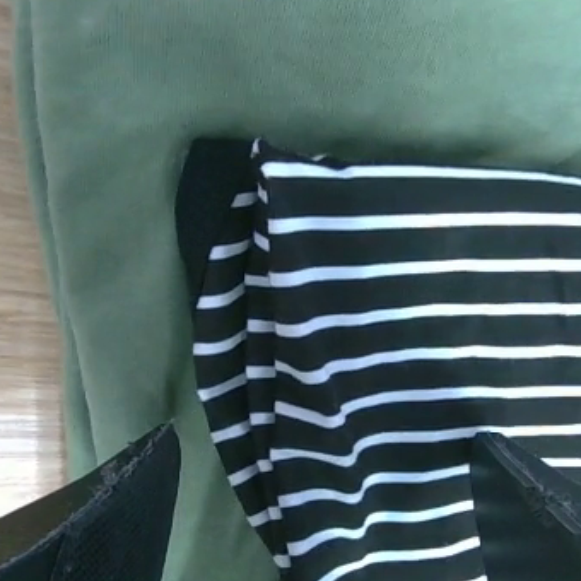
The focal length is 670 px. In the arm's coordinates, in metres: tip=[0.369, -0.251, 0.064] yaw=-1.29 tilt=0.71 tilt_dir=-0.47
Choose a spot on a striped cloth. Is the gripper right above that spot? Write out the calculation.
Striped cloth: pixel (390, 313)
Going straight down, the gripper lands at: (330, 443)
Gap right in the image ≈ 0.009 m
Gap up in the image ≈ 0.032 m
Image right, in the arm's axes = (cos(yaw), sin(yaw)) = (cos(-1.29), sin(-1.29)) = (0.277, -0.961)
Image up, in the arm's axes = (-sin(yaw), cos(yaw)) = (0.961, 0.277)
Move = gap right × image right + gap up × image up = 0.009 × (0.277, -0.961) + 0.032 × (0.961, 0.277) = (0.033, 0.000) m
Target = tip + move = (0.369, -0.251) + (0.033, 0.000) = (0.402, -0.251) m
Distance to move = √(0.033² + 0.000²) = 0.033 m
Lined up (within 0.02 m)? 0.033 ≥ 0.02, so no
